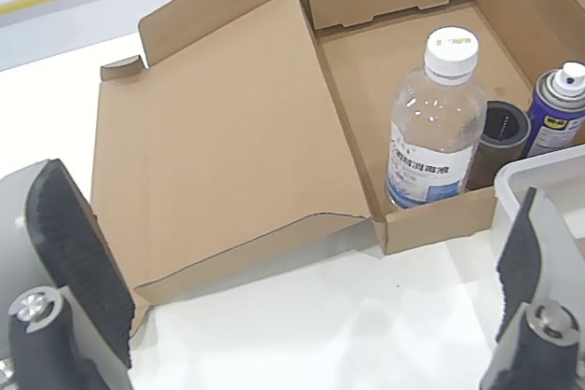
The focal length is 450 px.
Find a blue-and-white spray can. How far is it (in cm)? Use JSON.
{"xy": [562, 101], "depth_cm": 33.3}
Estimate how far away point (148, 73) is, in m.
0.548
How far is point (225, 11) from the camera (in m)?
0.520
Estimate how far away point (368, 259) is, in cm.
38.7
